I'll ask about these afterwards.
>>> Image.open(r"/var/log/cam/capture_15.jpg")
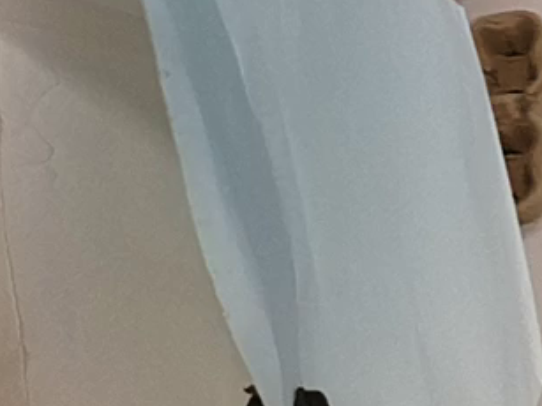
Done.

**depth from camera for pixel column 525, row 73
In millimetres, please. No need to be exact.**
568

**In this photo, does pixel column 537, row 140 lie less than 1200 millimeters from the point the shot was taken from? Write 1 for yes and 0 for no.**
1

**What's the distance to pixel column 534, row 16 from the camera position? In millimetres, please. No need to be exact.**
531

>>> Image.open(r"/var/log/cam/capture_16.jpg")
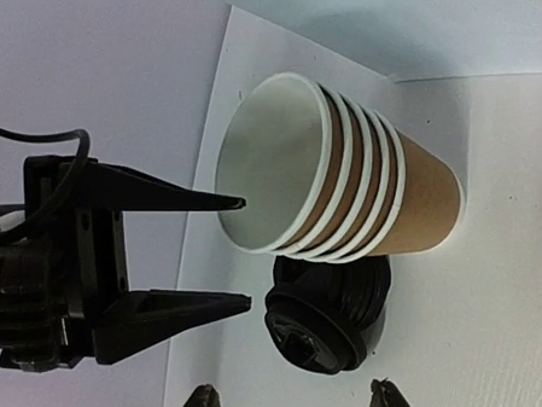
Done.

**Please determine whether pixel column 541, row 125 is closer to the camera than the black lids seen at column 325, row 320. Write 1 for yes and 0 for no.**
1

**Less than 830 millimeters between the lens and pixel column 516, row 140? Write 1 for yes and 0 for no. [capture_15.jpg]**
1

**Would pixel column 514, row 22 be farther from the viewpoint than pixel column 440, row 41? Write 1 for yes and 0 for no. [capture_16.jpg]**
0

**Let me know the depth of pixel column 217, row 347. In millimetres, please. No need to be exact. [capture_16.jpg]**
484

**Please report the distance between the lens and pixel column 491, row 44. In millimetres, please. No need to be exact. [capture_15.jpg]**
585

